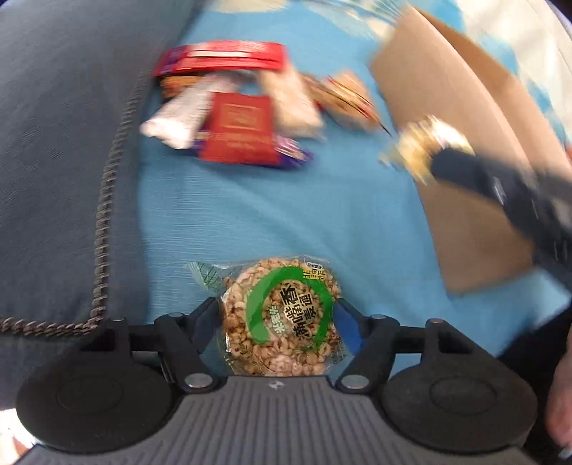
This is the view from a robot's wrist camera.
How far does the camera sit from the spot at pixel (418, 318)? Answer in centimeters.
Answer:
20.4 centimeters or so.
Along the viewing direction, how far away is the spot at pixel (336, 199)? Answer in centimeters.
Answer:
It's roughly 22.8 centimeters from the lens.
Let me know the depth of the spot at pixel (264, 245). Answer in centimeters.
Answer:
Around 19.8 centimeters.
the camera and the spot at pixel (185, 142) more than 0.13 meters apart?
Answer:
Yes
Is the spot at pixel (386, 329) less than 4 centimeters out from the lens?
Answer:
No
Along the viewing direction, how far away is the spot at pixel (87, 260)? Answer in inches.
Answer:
I'd say 4.4 inches.
